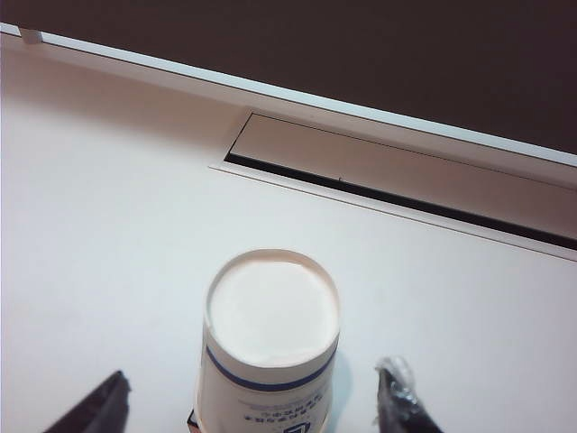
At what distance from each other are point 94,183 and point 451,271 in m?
0.338

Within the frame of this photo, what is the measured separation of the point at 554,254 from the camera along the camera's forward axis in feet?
1.275

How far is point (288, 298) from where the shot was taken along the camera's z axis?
159 mm

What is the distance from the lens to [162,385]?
275 millimetres

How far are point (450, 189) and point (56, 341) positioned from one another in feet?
1.244

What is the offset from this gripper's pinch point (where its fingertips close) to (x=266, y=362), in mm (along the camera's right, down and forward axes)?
(0, 13, 45)

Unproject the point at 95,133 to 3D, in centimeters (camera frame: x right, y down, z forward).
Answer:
(-21.1, -8.7, 43.7)

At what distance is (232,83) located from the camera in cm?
52.7

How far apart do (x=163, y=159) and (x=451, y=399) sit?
0.334 meters

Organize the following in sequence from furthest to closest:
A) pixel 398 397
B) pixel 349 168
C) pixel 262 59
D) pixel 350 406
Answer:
pixel 262 59 → pixel 349 168 → pixel 350 406 → pixel 398 397

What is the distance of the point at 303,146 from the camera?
1.497ft

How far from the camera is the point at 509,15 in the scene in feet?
1.241

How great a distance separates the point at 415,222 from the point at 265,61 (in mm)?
248

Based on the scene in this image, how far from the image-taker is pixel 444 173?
1.476 feet

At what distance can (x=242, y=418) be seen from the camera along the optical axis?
16.7cm

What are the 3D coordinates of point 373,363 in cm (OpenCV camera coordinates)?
(5.8, 10.8, 29.9)

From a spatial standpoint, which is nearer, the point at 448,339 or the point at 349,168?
the point at 448,339

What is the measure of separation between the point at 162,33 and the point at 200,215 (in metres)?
0.244

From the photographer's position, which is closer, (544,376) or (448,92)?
(544,376)

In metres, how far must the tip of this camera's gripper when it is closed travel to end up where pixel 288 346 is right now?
0.051

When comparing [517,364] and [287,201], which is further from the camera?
[287,201]

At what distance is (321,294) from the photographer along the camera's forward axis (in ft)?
0.531

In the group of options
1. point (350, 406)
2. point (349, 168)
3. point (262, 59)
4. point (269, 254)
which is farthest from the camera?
point (262, 59)

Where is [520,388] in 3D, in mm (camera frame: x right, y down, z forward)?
(166, 126, 301)

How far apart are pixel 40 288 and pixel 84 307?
39 mm

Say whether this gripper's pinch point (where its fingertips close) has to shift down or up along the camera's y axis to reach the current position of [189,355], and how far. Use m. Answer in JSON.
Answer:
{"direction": "down", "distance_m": 0.062}

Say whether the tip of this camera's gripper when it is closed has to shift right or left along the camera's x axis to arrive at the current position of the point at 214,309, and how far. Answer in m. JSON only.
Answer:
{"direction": "left", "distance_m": 0.021}
